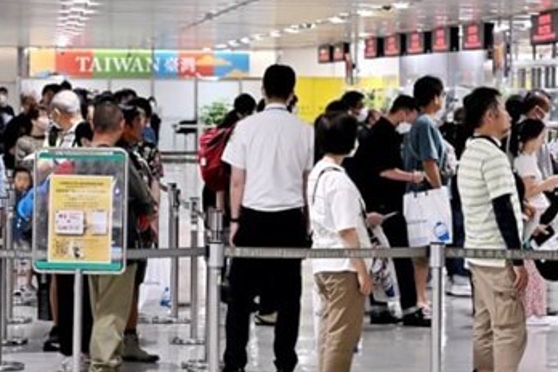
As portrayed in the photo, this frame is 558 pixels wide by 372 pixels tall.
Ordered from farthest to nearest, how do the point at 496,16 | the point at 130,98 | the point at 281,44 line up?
the point at 281,44 > the point at 496,16 > the point at 130,98

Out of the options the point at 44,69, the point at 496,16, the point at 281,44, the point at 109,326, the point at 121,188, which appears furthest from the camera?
the point at 44,69

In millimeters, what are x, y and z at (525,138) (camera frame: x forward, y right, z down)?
(13477, 1823, -349)

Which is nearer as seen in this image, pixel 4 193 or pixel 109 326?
pixel 109 326

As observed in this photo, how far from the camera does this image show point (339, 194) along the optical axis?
10.3 metres

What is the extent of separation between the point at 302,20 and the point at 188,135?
1360 cm

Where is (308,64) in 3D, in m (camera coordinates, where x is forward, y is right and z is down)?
(58.58, 0.94, -3.88)

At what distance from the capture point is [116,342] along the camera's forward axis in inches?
464

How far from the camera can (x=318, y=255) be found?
10098mm

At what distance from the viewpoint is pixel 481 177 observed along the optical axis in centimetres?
1015

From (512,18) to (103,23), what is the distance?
29.7 ft

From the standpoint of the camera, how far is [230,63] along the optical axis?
59.4 meters

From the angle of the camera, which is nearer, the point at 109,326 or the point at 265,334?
the point at 109,326

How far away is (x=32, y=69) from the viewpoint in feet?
190

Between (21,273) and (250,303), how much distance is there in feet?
22.7

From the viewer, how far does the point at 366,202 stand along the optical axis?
1444cm

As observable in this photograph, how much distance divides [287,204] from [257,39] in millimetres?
34947

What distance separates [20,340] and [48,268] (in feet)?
15.1

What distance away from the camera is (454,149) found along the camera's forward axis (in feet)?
53.6

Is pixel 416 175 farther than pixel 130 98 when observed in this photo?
No

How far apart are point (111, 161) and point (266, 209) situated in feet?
6.28

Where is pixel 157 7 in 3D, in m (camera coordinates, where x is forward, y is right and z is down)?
(30.69, -2.02, -2.99)

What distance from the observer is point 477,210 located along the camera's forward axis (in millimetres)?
10218
